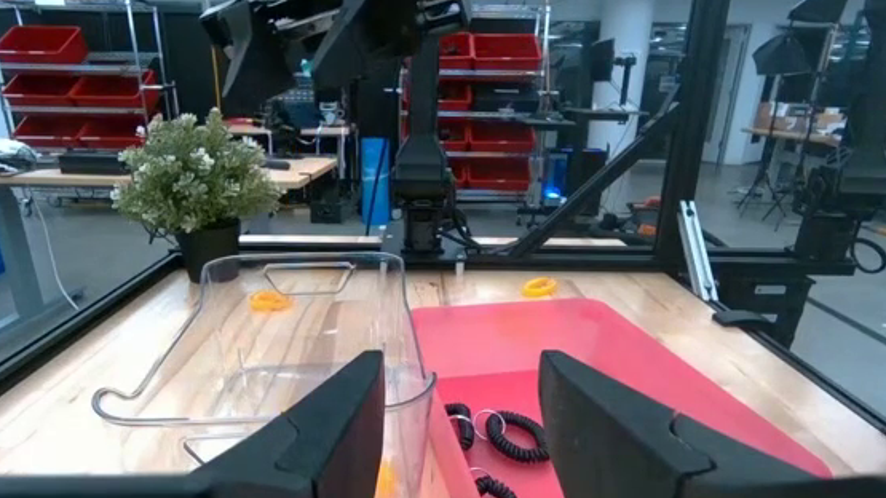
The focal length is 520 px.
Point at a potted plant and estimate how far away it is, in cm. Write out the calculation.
Location: (198, 185)
Edges: (149, 230), (237, 140)
Apparent size = √((237 - 149)² + (230 - 140)²) = 126 px
Real size ≈ 15.7 cm
Distance from the camera = focal length × real size / apparent size = 520 × 15.7 / 126 = 64.8 cm
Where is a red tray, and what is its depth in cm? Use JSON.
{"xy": [32, 43], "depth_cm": 347.0}
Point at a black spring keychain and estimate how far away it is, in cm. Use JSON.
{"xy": [526, 455], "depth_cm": 36.2}
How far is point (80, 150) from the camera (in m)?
3.532
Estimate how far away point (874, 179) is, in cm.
68.0
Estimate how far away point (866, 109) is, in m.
0.662
